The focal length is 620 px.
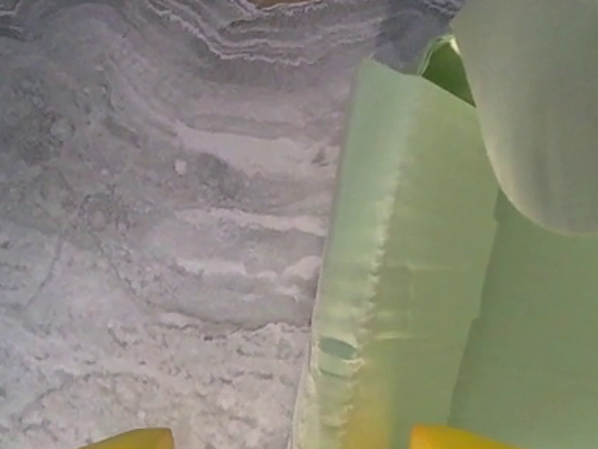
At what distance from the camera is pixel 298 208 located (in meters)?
0.124

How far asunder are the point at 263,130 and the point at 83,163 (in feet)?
0.118

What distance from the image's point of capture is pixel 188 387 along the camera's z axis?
0.405 feet

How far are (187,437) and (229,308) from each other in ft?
0.091

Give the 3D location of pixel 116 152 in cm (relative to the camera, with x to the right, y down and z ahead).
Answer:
(-3.6, -1.4, 12.0)

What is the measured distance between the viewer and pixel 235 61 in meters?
0.121

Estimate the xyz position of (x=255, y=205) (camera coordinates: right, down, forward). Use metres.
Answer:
(-0.009, -0.004, 0.123)

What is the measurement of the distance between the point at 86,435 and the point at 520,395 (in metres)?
0.088

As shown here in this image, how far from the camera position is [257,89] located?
4.79 inches

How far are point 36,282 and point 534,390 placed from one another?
0.335 ft

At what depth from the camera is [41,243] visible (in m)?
0.119

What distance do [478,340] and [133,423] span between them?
7.1cm

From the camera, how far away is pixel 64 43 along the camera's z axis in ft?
0.387

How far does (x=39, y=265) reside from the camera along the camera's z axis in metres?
0.120

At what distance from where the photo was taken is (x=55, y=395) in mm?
121

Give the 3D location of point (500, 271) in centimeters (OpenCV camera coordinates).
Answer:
(4.0, 0.9, 12.3)

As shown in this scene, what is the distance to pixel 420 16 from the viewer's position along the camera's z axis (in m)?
0.124
